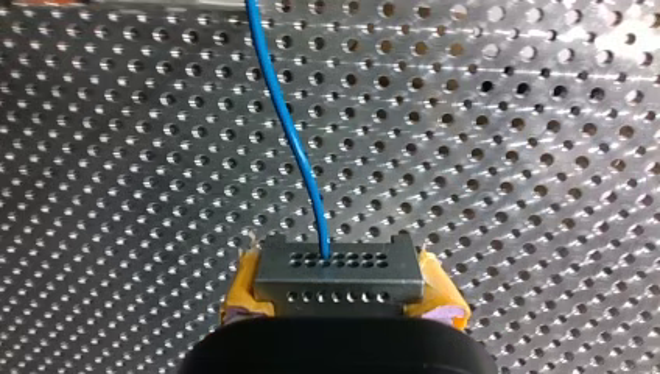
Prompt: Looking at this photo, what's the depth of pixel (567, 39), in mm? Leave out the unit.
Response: 257

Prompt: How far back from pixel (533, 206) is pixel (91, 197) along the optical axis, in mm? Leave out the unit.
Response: 55

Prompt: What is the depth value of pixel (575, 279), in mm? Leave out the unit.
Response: 307

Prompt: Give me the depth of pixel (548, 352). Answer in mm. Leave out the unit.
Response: 331

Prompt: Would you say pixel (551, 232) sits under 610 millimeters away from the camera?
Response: Yes

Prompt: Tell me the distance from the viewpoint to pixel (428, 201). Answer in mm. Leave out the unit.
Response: 305

